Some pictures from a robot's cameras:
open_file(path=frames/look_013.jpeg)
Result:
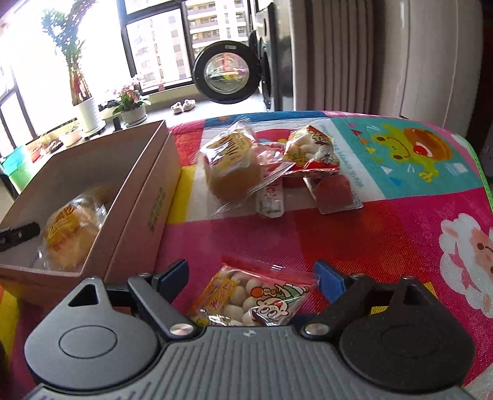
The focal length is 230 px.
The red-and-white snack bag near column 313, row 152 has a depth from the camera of 20.2 cm.
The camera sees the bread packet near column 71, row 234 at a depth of 16.2 cm.
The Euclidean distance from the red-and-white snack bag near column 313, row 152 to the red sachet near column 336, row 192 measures 4.2 cm.
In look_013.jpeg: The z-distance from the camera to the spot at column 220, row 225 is 20.2 cm.
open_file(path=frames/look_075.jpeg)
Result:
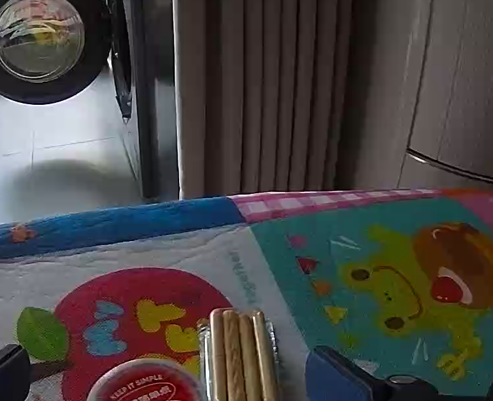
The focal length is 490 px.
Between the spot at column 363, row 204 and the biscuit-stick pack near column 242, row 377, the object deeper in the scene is the spot at column 363, row 204.
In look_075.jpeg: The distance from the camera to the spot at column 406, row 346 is 28.0 cm.
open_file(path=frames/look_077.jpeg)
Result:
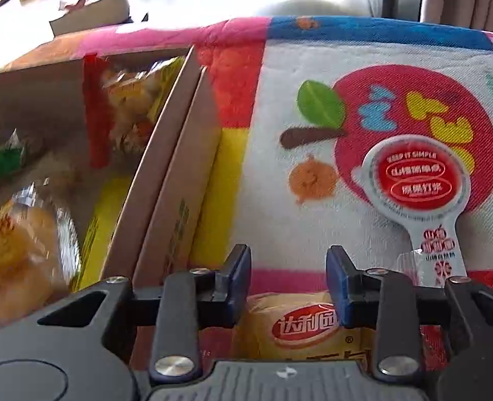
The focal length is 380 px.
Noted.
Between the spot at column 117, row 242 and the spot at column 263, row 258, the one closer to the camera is the spot at column 117, row 242.
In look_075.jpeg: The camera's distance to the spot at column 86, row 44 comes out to 154.9 cm.
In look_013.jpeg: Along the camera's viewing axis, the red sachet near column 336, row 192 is 19.7 cm out.
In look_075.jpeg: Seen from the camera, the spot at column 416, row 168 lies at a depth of 66.5 cm.
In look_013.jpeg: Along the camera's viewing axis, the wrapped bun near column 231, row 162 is 19.8 cm out.
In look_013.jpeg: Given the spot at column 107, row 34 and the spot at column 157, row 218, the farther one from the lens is the spot at column 107, row 34.
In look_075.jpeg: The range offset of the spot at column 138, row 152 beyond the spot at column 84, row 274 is 94.4 cm.
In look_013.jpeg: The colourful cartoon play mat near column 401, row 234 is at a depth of 17.1 cm.
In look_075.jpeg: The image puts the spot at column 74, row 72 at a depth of 157.9 cm.
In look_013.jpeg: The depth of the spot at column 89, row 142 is 23.3 cm.
